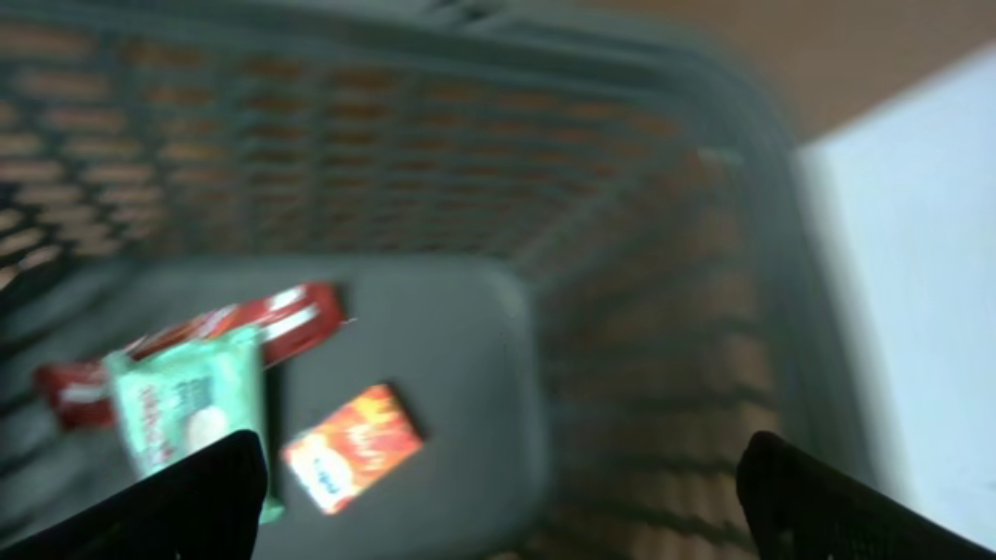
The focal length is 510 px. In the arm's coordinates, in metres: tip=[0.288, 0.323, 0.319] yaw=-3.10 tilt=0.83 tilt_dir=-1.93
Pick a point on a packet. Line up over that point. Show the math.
Packet: at (184, 391)
Spot straight below the gripper: (334, 438)
Offset right in the picture ≈ -0.093 m
Offset up in the picture ≈ 0.027 m
Picture right, in the arm's axes = (cos(yaw), sin(yaw)) = (cos(-3.10), sin(-3.10)) = (-0.999, -0.042)
Picture up, in the arm's axes = (-sin(yaw), cos(yaw)) = (0.042, -0.999)
Move = offset right × picture right + offset up × picture up = -0.093 × (-0.999, -0.042) + 0.027 × (0.042, -0.999) = (0.094, -0.023) m
New position = tip + move = (0.288, 0.323) + (0.094, -0.023) = (0.382, 0.300) m
Length of the move = √(0.094² + (-0.023)²) = 0.097 m
Lined up to begin with (within 0.02 m)? 0.097 ≥ 0.02, so no
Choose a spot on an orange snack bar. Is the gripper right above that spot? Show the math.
Orange snack bar: at (350, 450)
Spot straight below the gripper: (334, 438)
Offset right in the picture ≈ 0.012 m
Offset up in the picture ≈ -0.007 m
Picture right, in the arm's axes = (cos(yaw), sin(yaw)) = (cos(-3.10), sin(-3.10)) = (-0.999, -0.042)
Picture up, in the arm's axes = (-sin(yaw), cos(yaw)) = (0.042, -0.999)
Move = offset right × picture right + offset up × picture up = 0.012 × (-0.999, -0.042) + (-0.007) × (0.042, -0.999) = (-0.012, 0.006) m
New position = tip + move = (0.288, 0.323) + (-0.012, 0.006) = (0.276, 0.329) m
Length of the move = √((-0.012)² + 0.006²) = 0.013 m
Lined up (within 0.02 m)? 0.013 < 0.02, so yes
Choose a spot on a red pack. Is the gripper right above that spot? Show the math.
Red pack: at (299, 318)
Spot straight below the gripper: (334, 438)
Offset right in the picture ≈ -0.033 m
Offset up in the picture ≈ 0.083 m
Picture right, in the arm's axes = (cos(yaw), sin(yaw)) = (cos(-3.10), sin(-3.10)) = (-0.999, -0.042)
Picture up, in the arm's axes = (-sin(yaw), cos(yaw)) = (0.042, -0.999)
Move = offset right × picture right + offset up × picture up = -0.033 × (-0.999, -0.042) + 0.083 × (0.042, -0.999) = (0.036, -0.082) m
New position = tip + move = (0.288, 0.323) + (0.036, -0.082) = (0.324, 0.241) m
Length of the move = √(0.036² + (-0.082)²) = 0.090 m
Lined up (within 0.02 m)? 0.090 ≥ 0.02, so no
